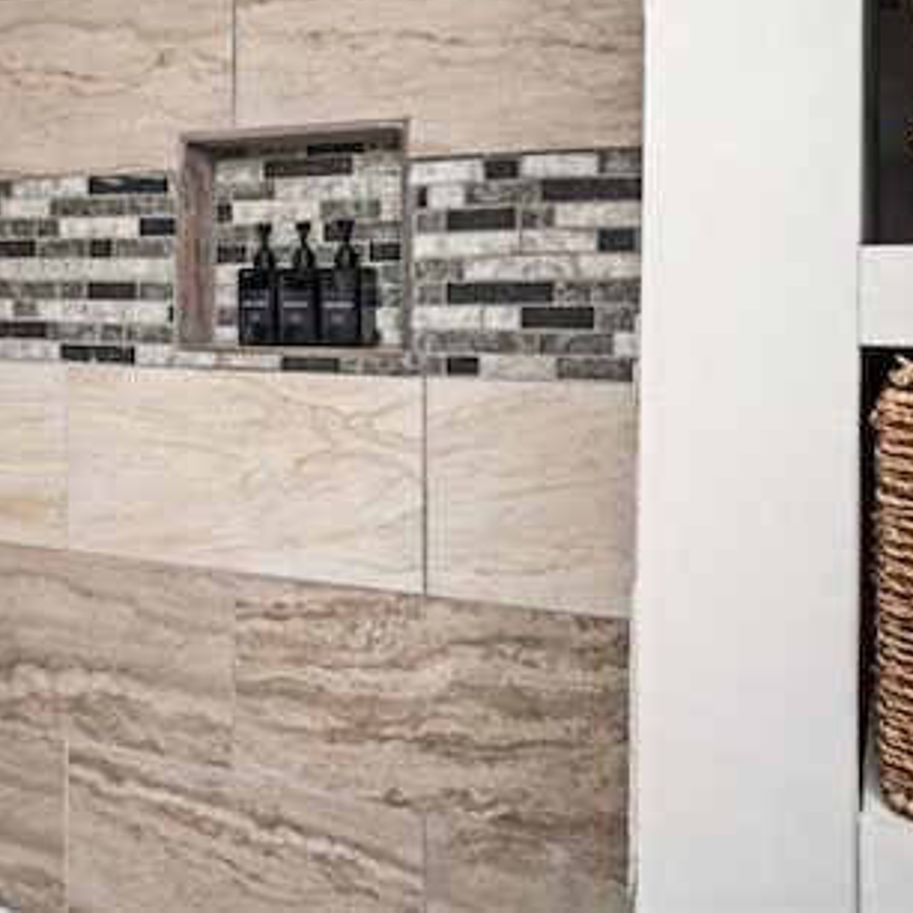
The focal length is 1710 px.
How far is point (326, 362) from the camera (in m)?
2.373
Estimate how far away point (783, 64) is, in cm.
142.2
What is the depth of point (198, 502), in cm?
246.9
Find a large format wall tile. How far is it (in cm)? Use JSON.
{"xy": [455, 40], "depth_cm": 228.1}
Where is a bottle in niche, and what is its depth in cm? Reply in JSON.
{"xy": [347, 296], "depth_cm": 240.0}
